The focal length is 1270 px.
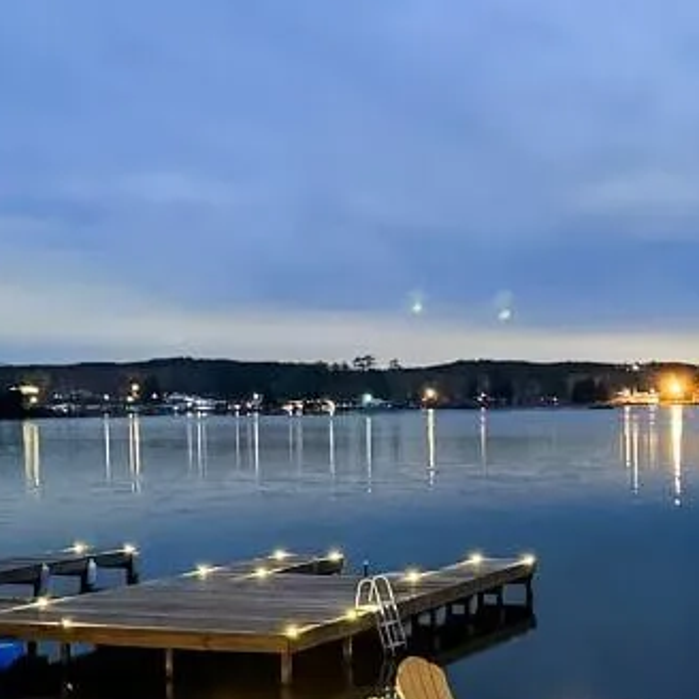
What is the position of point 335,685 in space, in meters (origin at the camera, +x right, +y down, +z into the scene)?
(-0.20, 4.86, 17.89)

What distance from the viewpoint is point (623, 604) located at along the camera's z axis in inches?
1053

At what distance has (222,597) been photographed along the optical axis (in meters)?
18.4

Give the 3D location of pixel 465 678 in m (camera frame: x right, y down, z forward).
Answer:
(1.87, 5.30, 19.89)

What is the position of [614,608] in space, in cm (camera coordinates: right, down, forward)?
(561, 549, 2629)

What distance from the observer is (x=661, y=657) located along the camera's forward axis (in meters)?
21.8

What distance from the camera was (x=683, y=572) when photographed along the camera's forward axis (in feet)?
102

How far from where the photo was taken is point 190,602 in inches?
705

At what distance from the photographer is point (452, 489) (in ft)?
183

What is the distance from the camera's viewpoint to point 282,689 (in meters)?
16.5

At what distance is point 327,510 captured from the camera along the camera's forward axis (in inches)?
1830

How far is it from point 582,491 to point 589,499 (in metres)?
3.92

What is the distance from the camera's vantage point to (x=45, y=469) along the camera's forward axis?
233ft
